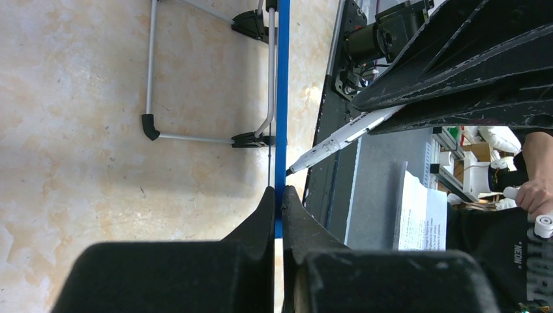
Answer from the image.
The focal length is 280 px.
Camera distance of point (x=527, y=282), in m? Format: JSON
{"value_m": 0.812}
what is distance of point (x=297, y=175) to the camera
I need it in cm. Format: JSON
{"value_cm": 42.5}
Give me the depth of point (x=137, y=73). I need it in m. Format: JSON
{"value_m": 0.269}
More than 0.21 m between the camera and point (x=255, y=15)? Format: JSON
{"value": true}
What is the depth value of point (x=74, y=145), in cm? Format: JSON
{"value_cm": 23.2}
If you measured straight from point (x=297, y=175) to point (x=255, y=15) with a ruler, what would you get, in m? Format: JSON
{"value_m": 0.225}
